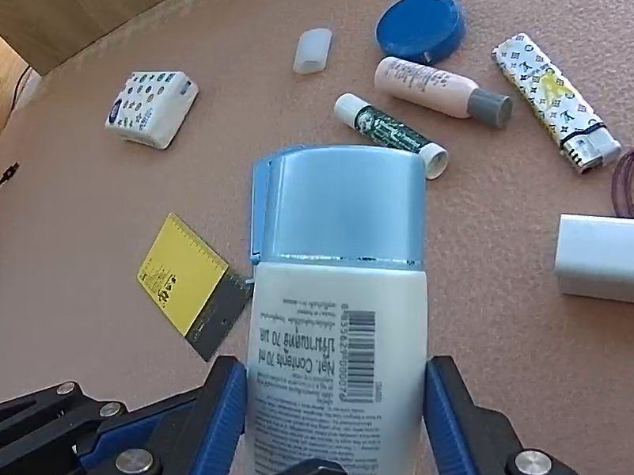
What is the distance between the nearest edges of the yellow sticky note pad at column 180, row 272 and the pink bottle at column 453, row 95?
12.7 cm

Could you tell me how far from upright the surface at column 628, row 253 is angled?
86 degrees

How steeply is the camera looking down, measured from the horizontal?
52 degrees

